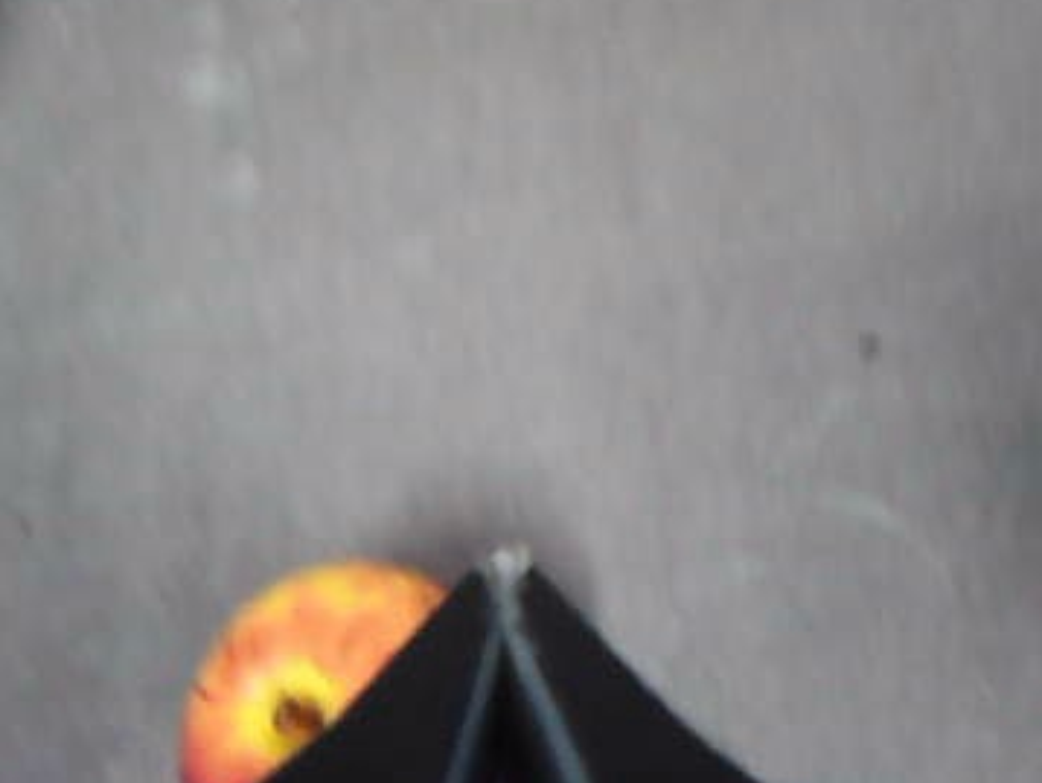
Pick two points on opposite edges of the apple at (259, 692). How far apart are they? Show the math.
Physical span ≈ 6.3 cm
Edges: (181, 777), (381, 562)
Span in the image = √((381 - 181)² + (777 - 562)²) = 294 px
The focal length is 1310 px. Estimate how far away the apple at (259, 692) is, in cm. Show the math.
Distance = focal length · physical span / span in the image = 1310 · 6.3 / 294 = 28.1 cm
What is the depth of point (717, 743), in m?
0.307
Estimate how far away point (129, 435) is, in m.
0.396
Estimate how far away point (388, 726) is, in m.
0.095
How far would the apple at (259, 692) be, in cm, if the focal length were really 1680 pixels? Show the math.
Distance = focal length · physical span / span in the image = 1680 · 6.3 / 294 = 36.0 cm
